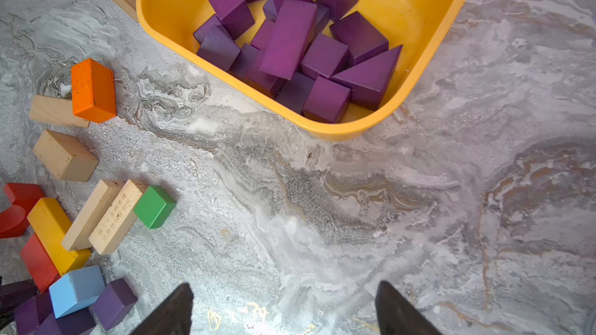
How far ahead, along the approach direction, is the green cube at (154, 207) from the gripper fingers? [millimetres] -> 118 mm
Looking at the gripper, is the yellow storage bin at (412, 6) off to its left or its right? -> Right
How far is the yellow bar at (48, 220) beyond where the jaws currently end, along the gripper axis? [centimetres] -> 13.6 cm
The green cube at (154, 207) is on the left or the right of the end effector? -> Left
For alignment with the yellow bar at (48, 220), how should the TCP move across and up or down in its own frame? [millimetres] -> Left: 265 mm / down: 73 mm
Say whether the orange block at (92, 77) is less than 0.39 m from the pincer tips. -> Yes
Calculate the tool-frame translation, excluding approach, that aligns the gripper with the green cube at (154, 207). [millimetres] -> Left: 127 mm / down: 43 mm
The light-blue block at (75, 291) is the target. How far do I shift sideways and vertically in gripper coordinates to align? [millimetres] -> Left: 198 mm / down: 105 mm
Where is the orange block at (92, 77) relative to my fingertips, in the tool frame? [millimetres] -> Left: 215 mm / up: 62 mm / forward: 204 mm
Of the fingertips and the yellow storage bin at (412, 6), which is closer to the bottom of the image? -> The fingertips
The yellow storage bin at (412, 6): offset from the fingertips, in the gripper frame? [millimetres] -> Right: 115 mm / up: 120 mm / forward: 172 mm
